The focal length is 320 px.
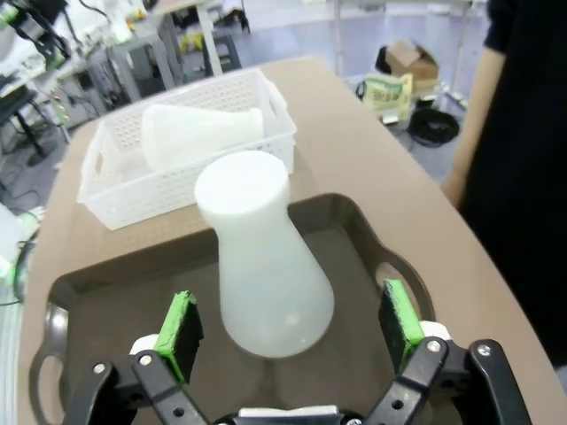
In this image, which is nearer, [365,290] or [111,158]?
[365,290]

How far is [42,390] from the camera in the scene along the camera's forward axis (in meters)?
0.248

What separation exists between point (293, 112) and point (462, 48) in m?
1.992

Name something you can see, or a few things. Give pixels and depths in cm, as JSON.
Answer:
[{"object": "standing flask", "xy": [267, 266], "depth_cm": 19.6}]

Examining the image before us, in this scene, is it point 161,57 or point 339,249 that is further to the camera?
point 161,57

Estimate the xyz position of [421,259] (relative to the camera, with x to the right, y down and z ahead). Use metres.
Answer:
(0.146, 0.043, 0.323)

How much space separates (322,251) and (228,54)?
8.945 feet

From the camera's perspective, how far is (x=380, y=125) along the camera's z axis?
0.478 meters

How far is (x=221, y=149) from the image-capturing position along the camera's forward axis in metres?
0.449

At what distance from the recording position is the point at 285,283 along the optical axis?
0.693 ft

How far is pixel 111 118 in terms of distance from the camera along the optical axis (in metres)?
0.467

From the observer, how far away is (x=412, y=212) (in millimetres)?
364

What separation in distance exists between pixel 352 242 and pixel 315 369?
14.3 cm

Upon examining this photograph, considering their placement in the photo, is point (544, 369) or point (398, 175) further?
point (398, 175)

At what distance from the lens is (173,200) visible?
15.59 inches

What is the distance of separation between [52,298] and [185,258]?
7.23 inches

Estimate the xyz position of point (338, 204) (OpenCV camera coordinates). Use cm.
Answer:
(5.9, -1.7, 35.1)

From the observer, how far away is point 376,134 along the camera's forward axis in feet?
1.522
